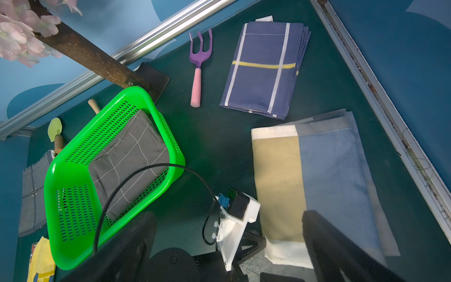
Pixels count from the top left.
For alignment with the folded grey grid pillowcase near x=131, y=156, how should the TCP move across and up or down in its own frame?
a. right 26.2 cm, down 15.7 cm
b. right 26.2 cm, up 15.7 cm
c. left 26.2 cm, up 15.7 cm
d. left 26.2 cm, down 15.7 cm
d
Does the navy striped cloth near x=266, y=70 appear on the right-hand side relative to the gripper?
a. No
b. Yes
b
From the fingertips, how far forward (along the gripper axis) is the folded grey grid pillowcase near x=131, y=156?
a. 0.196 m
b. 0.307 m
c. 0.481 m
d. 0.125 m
b
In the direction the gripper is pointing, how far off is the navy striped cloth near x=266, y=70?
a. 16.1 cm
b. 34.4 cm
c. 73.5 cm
b
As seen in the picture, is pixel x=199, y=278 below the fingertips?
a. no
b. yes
b
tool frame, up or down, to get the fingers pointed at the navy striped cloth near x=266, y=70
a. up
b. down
a
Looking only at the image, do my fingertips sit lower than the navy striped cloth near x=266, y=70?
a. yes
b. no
a
